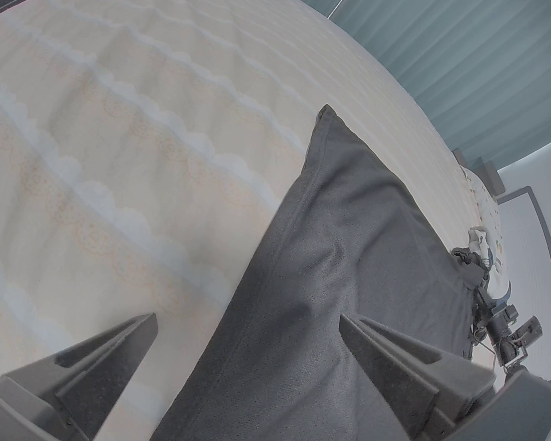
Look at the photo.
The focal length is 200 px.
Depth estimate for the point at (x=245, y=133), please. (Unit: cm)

It's roughly 15.9 cm from the lens.

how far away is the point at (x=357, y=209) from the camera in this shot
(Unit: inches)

Close to 7.5 in.

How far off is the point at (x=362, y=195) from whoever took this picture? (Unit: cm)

Roughly 20.5 cm.

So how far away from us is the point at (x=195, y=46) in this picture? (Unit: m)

Approximately 0.169 m.

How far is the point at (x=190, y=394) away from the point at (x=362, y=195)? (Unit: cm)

That's roughly 22.2 cm.

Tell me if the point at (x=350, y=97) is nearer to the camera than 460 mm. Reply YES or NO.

YES

